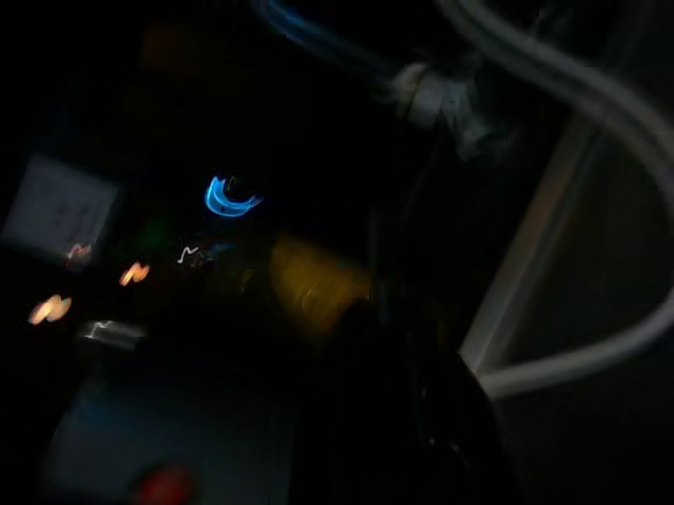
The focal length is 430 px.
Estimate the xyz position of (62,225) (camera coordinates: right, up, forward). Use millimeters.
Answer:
(-253, 25, 385)

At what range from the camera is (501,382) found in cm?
32.7

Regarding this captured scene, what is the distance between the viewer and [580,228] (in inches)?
13.11

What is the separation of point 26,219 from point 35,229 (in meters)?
0.012

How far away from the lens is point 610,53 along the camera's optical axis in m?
0.336

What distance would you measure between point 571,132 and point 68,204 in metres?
0.436

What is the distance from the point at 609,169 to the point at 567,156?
32mm

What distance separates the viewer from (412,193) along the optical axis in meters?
0.417

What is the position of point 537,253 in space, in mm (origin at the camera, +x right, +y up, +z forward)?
(156, 0, 341)

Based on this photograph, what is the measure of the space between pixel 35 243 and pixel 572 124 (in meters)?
0.469

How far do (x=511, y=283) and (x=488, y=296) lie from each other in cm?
2.1

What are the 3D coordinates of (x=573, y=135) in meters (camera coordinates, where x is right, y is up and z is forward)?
(0.183, 0.093, 0.337)

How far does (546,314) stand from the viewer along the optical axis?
332 mm

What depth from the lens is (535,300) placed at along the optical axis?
1.099 ft

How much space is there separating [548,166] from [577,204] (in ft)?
0.127

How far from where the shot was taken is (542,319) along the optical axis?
0.332 metres

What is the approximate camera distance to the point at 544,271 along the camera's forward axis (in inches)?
13.23

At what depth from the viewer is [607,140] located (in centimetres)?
32.8
